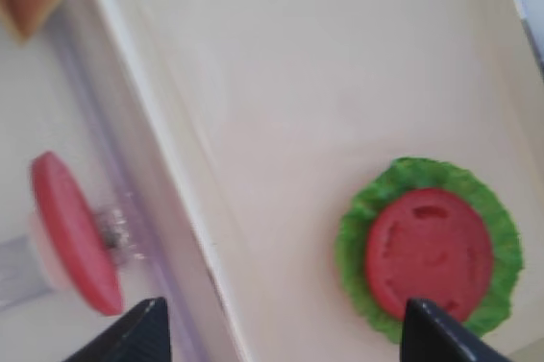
forward fingertip travel left to the tray seen at <281, 105>:
19.4 cm
horizontal and vertical gripper correction for the tray seen at <281, 105>:
left by 0.1 cm, up by 2.4 cm
